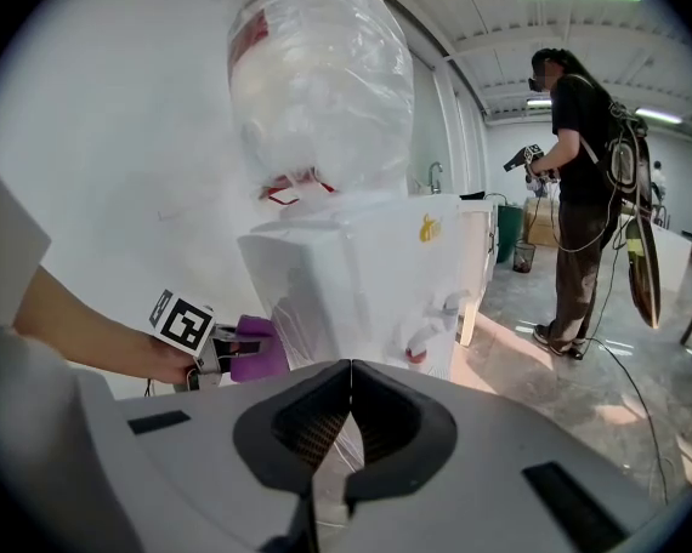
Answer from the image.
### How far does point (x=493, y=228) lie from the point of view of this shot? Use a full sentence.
The range from the camera to point (x=493, y=228) is 36.6 in.

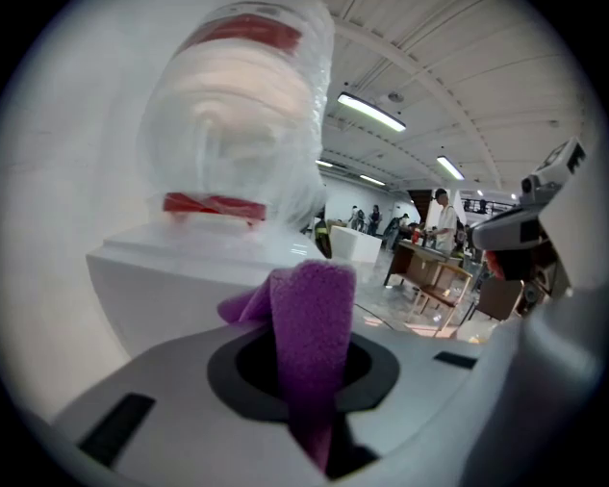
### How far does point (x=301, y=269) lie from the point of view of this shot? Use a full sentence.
The range from the camera to point (x=301, y=269) is 2.7 in.

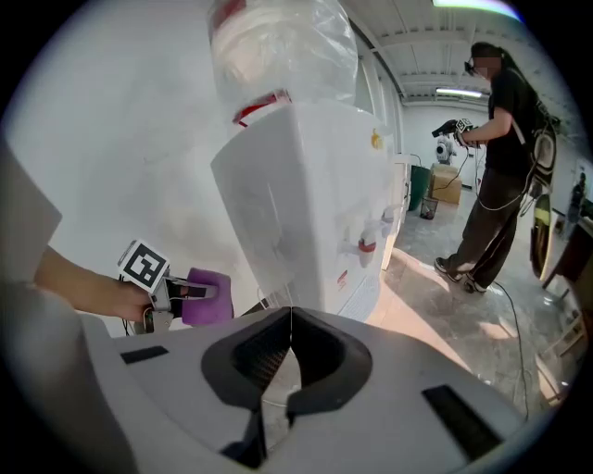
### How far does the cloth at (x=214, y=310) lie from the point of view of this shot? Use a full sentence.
The range from the camera to the cloth at (x=214, y=310) is 10.1 in.

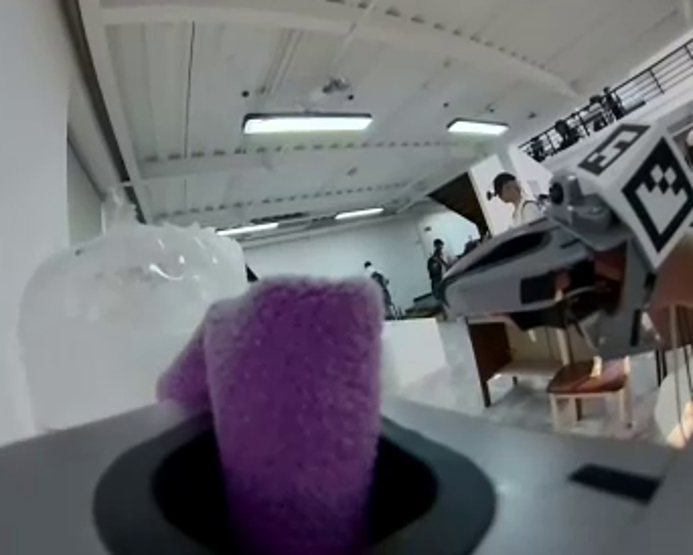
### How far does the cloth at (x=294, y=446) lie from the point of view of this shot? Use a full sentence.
The range from the camera to the cloth at (x=294, y=446) is 2.9 in.

